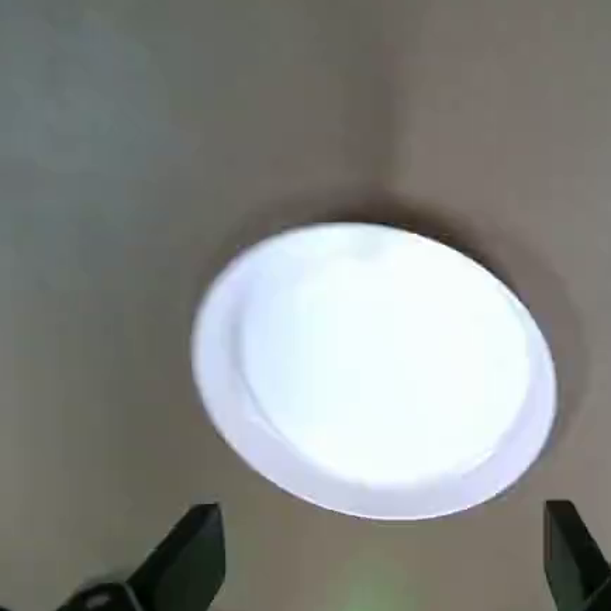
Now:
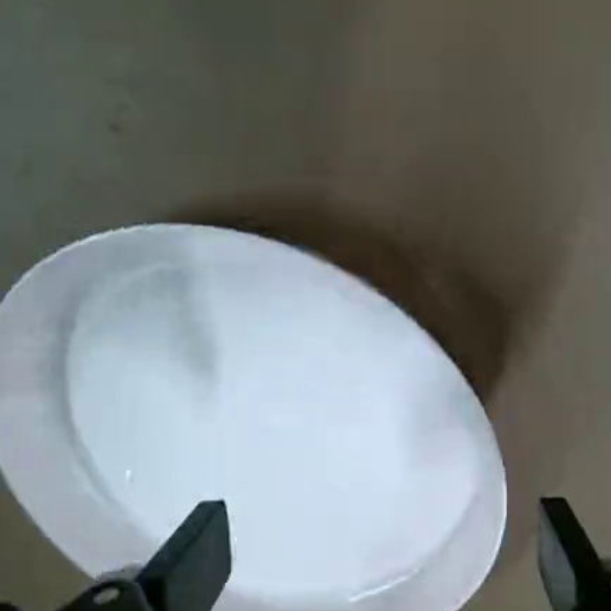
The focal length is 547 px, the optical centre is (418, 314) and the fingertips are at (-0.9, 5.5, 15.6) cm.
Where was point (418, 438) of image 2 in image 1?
[487, 356]
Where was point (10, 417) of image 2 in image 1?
[211, 370]
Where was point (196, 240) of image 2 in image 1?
[340, 237]
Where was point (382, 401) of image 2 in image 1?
[462, 334]
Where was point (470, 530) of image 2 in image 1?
[527, 418]
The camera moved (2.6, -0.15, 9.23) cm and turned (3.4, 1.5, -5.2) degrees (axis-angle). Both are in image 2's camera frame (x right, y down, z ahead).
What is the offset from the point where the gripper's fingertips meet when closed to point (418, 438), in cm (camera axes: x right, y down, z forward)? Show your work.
In image 1: (487, 356)
Lens distortion: small
Without the rotation = (487, 356) rotated by (-3.4, -1.5, 5.2) degrees = (467, 394)
Parallax in x = 467 - 418 = 49 px
Pixels from centre = 467 - 418 = 49 px
Depth = (focal length × move right - pixels from centre × move ahead) / parallax = (547 × 2.6 - 49 × 9.23) / 49 = (1422.2 - 452.27) / 49 = 969.93 / 49 = 19.8 cm
Right of the camera = (x - centre x) × depth / focal length = (418 - 418) × 19.8 / 547 = 0.0 cm
Down from the camera = (y - centre y) × depth / focal length = (438 - 314) × 19.8 / 547 = 4.5 cm
Offset = (right, down, depth) - fingertips = (0.0, 4.5, 19.8) - (-0.9, 5.5, 15.6) = (0.9, -1.0, 4.2) cm
Would the fingertips close on that exact spot? no
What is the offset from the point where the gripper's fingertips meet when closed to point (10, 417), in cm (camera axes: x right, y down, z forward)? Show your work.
In image 1: (211, 370)
Lens distortion: small
Without the rotation = (211, 370) rotated by (-3.4, -1.5, 5.2) degrees = (187, 384)
Parallax in x = 187 - 10 = 177 px
Pixels from centre = 187 - 418 = -231 px
Depth = (focal length × move right - pixels from centre × move ahead) / parallax = (547 × 2.6 - (-231) × 9.23) / 177 = (1422.2 - (-2132.13)) / 177 = 3554.33 / 177 = 20.1 cm
Right of the camera ≈ -15.2 cm
Down from the camera ≈ 3.8 cm
Offset = (right, down, depth) - fingertips = (-15.2, 3.8, 20.1) - (-0.9, 5.5, 15.6) = (-14.3, -1.7, 4.5) cm
Would the fingertips close on that exact spot? no
